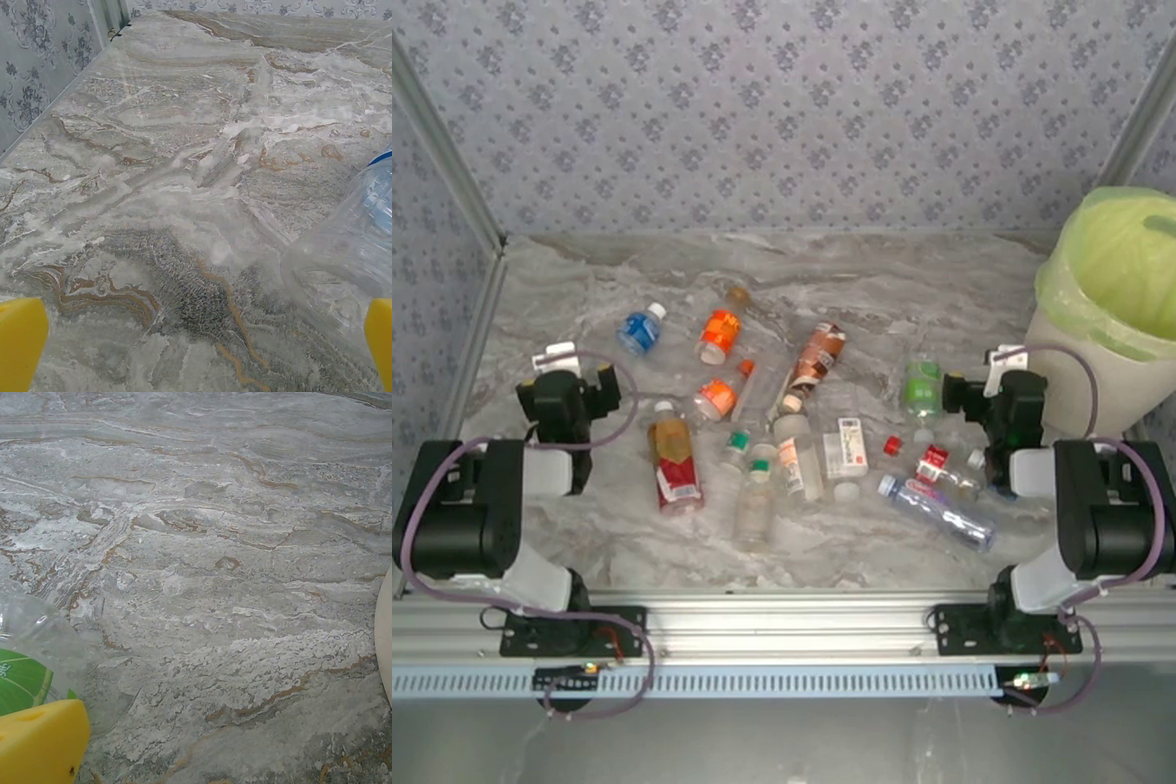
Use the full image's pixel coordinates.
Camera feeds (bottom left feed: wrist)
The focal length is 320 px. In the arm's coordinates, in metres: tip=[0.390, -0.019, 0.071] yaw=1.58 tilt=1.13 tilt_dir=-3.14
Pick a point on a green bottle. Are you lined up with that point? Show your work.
Green bottle: pixel (15, 668)
Going straight down, the gripper lands at: (243, 756)
Error right in the image ≈ -0.076 m
Error up in the image ≈ 0.016 m
Image right, in the arm's axes = (cos(yaw), sin(yaw)) = (cos(1.58), sin(1.58)) = (-0.009, 1.000)
Image up, in the arm's axes = (-sin(yaw), cos(yaw)) = (-1.000, -0.009)
Move = error right × image right + error up × image up = -0.076 × (-0.009, 1.000) + 0.016 × (-1.000, -0.009) = (-0.015, -0.076) m
Target = tip + move = (0.390, -0.019) + (-0.015, -0.076) = (0.375, -0.095) m
Distance to move = √((-0.015)² + (-0.076)²) = 0.077 m
Lined up (within 0.02 m)? 0.077 ≥ 0.02, so no
